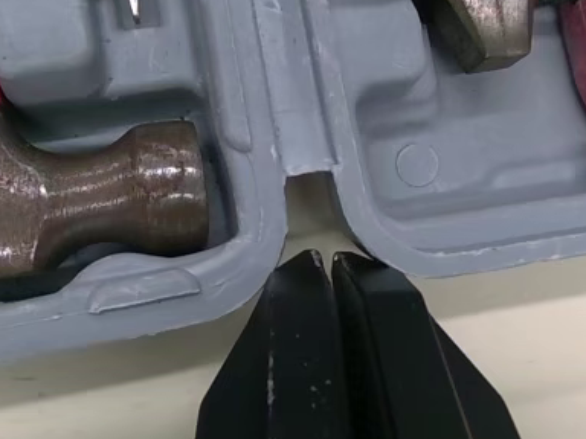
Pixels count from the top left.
Would you say the surface at 3,140 sits under 20cm away from the camera?
A. No
B. Yes
Answer: B. Yes
How far back from the lens is the surface at 423,67?
A. 5.6cm
B. 10.0cm
C. 3.1cm
D. 17.9cm
Answer: B. 10.0cm
Give me the range from the camera to the surface at 12,308.
A. 21.4cm
B. 8.2cm
C. 13.2cm
Answer: B. 8.2cm
Could you estimate how far the surface at 80,418 is from the camera?
A. 17.7cm
B. 10.0cm
Answer: B. 10.0cm
How far would I have to move to get from the surface at 3,140 to the surface at 299,148 in a straight line?
A. 17.6cm
B. 9.0cm
C. 4.6cm
Answer: C. 4.6cm
Depth estimate for the surface at 299,148, please.
A. 6.2cm
B. 2.9cm
C. 4.3cm
D. 9.0cm
Answer: D. 9.0cm
